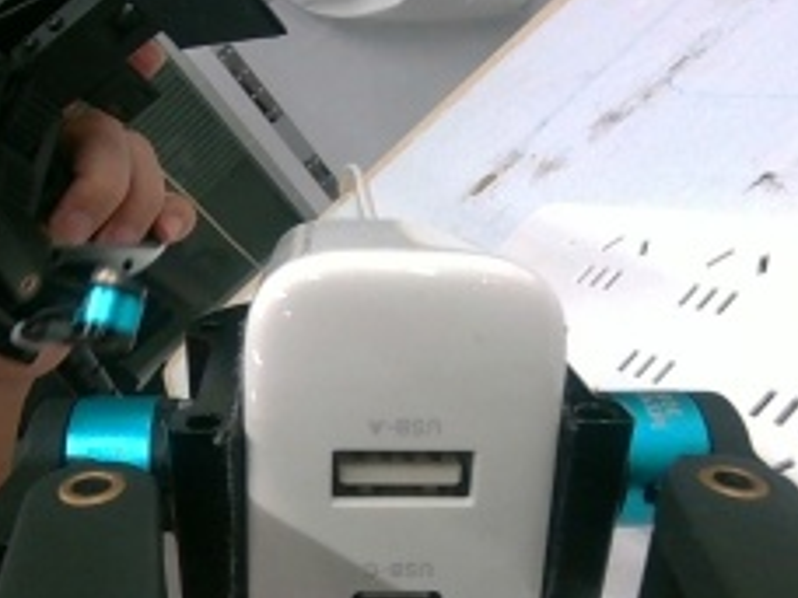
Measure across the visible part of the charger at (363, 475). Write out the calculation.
True size: about 3.1 cm
Endpoints: (246, 475), (551, 475)
Size in pixels = 551 - 246 = 305 px
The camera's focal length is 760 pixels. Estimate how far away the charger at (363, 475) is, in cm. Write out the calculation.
Depth = focal length * true size / size in pixels = 760 * 3.1 / 305 = 7.7 cm
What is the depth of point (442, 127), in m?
0.52
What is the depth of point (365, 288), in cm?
7.2
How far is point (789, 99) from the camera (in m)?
0.29
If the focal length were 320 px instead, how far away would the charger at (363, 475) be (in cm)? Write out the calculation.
Depth = focal length * true size / size in pixels = 320 * 3.1 / 305 = 3.3 cm
